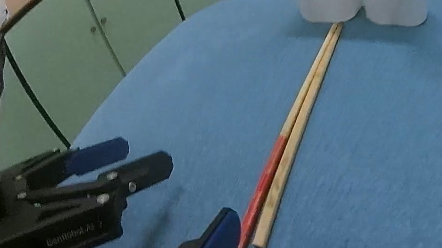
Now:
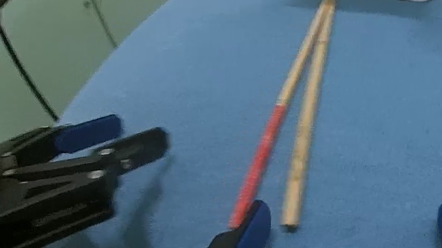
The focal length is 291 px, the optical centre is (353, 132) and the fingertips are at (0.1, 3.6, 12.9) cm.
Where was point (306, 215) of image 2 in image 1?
[304, 235]
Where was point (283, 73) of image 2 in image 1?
[287, 105]
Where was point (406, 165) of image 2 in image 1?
[401, 187]
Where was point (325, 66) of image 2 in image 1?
[323, 96]
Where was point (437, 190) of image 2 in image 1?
[432, 209]
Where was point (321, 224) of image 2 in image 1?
[317, 244]
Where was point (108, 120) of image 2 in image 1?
[115, 143]
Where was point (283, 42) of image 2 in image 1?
[284, 73]
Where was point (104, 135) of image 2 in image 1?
[110, 158]
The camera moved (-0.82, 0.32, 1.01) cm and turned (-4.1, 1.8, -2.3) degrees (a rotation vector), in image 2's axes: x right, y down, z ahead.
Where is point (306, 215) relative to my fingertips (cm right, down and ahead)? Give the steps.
Same point in image 1: (304, 235)
Lens distortion: too large to triangulate
Estimated depth ~ 12.9 cm
Right of the camera = (x - centre x) * depth / focal length = (306 - 353) * 12.9 / 291 = -2.1 cm
Down from the camera = (y - centre y) * depth / focal length = (215 - 132) * 12.9 / 291 = 3.7 cm
Offset = (right, down, depth) - fingertips = (-2.1, 3.7, 12.9) - (0.1, 3.6, 12.9) = (-2.2, 0.1, 0.0) cm
Would the fingertips close on that exact spot? maybe
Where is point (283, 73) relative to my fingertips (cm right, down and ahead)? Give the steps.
Same point in image 1: (287, 105)
Lens distortion: small
Corrected for the turn = (287, 105) rotated by (4.1, -1.8, 2.3) degrees = (278, 81)
Parallax in y = 81 - 73 = 8 px, too small to triangulate
Estimated depth ~ 19.5 cm
Right of the camera ~ -4.9 cm
Down from the camera ~ -4.1 cm
Offset = (right, down, depth) - fingertips = (-4.9, -4.1, 19.5) - (0.1, 3.6, 12.9) = (-5.0, -7.7, 6.6) cm
Would the fingertips close on that exact spot? no
